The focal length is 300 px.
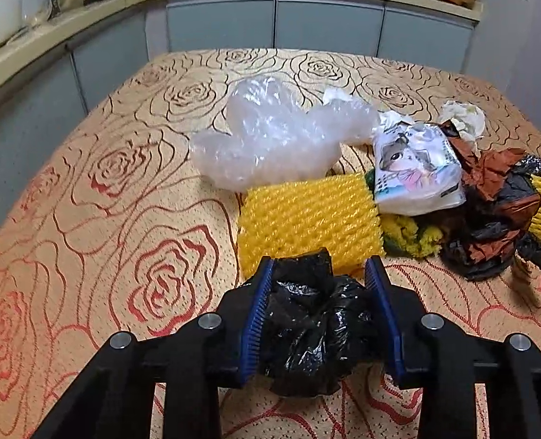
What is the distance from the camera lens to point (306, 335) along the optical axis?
97 millimetres

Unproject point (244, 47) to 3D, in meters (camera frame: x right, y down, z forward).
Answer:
(-0.103, -0.562, 0.878)

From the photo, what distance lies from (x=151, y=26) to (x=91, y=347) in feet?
3.336

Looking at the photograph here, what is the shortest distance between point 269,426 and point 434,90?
45.2 cm

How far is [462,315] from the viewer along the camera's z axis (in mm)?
150

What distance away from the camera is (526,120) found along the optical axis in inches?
12.85

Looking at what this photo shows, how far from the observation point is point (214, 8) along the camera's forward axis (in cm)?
77.2

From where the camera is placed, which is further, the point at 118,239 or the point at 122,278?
the point at 118,239

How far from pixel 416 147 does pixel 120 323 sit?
0.219m

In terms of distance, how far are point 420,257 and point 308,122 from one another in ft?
0.383

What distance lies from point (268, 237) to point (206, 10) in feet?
3.063

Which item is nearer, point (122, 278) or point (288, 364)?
point (288, 364)

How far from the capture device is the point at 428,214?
0.556 feet

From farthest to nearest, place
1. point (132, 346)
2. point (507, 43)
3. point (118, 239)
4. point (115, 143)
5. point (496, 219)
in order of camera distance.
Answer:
point (507, 43) > point (115, 143) > point (118, 239) > point (496, 219) > point (132, 346)

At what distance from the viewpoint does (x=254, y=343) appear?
0.265 feet

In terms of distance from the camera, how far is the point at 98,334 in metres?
0.150

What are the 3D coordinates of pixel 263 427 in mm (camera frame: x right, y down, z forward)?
(-8, 100, 120)

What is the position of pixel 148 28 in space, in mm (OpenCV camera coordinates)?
(-443, -622, 805)

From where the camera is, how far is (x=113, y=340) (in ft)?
0.242

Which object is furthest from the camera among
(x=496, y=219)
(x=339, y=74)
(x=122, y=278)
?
(x=339, y=74)

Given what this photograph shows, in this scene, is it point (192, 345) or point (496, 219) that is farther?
point (496, 219)

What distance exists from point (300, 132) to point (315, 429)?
172 mm

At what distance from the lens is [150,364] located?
0.073 m
